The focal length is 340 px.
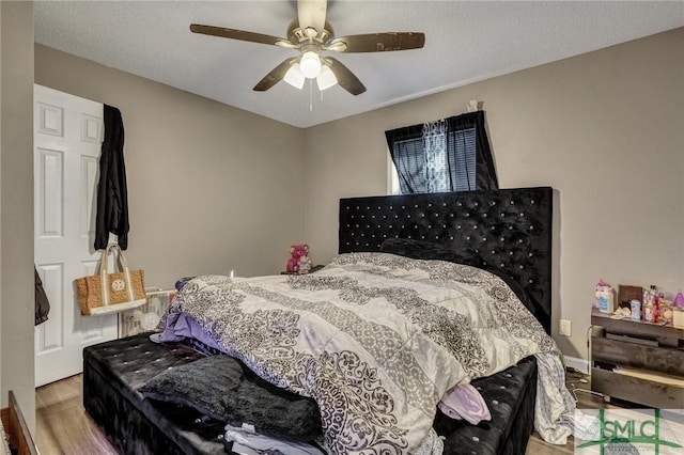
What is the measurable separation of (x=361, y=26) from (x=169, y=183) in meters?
2.25

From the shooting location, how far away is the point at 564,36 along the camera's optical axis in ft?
7.88

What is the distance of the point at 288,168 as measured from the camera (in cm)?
447

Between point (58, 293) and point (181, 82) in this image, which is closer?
point (58, 293)

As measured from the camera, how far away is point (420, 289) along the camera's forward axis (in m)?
2.14

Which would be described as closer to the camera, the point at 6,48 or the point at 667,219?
the point at 6,48

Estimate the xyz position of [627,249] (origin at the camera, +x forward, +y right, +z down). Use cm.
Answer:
(245, 206, 16)

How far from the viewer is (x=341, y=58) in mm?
2727

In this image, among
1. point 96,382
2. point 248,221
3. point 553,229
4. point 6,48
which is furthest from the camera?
point 248,221

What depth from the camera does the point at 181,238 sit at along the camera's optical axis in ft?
11.0

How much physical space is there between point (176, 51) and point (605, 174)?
3395 mm

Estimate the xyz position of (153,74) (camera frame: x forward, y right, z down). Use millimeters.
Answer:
(3006, -1670, -1358)

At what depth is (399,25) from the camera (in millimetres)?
2260

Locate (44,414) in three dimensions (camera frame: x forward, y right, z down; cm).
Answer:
(209, -183, 115)

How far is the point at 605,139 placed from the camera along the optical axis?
2.54m

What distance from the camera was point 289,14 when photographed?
216 centimetres

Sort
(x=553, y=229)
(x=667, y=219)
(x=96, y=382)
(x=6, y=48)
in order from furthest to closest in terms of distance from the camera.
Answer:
1. (x=553, y=229)
2. (x=667, y=219)
3. (x=96, y=382)
4. (x=6, y=48)

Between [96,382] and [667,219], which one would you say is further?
[667,219]

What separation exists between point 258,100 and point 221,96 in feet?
1.21

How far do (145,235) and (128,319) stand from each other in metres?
0.74

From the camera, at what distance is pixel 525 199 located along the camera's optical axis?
2.77 metres

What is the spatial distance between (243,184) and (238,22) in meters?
1.94

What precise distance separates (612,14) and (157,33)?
9.90 feet
